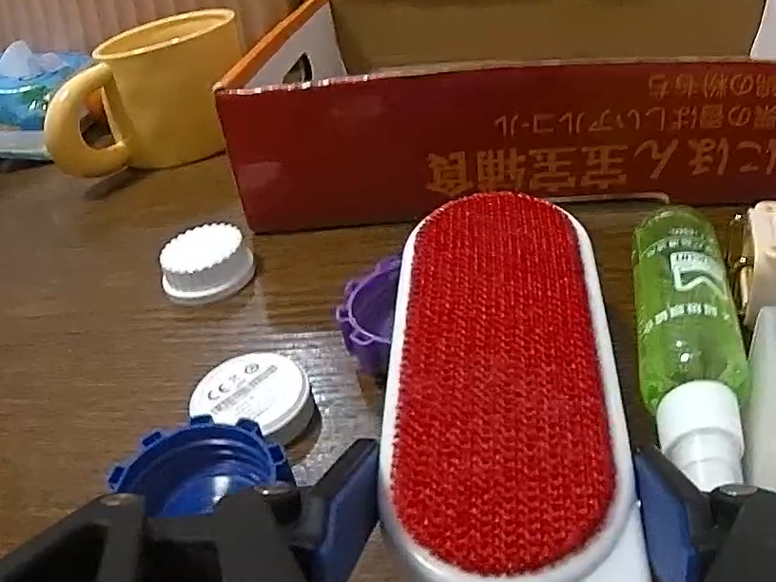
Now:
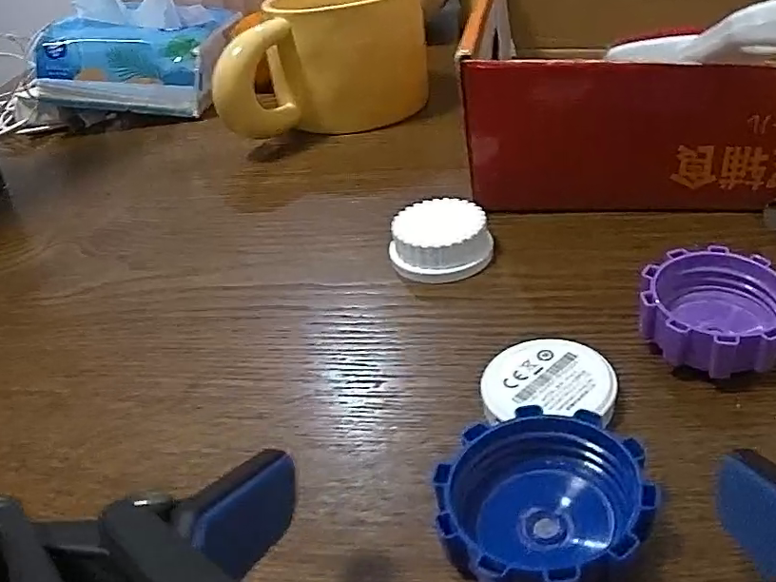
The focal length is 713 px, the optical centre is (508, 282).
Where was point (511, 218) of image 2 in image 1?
[276, 238]
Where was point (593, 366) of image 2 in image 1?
[289, 377]
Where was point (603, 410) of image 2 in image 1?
[285, 419]
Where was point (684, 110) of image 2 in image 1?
[426, 120]
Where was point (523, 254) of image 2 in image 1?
[280, 272]
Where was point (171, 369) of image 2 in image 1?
out of view
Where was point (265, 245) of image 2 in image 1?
[72, 278]
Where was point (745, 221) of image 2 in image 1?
hidden
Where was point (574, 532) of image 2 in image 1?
hidden
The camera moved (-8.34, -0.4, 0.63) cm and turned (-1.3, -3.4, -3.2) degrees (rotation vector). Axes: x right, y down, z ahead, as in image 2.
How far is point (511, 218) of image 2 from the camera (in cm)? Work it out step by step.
Same point in image 1: (276, 238)
Lens distortion: too large to triangulate
Depth by eye ≈ 31.0 cm
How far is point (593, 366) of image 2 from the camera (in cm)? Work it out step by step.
Same point in image 1: (289, 377)
Lens distortion: too large to triangulate
Depth by eye ≈ 21.4 cm
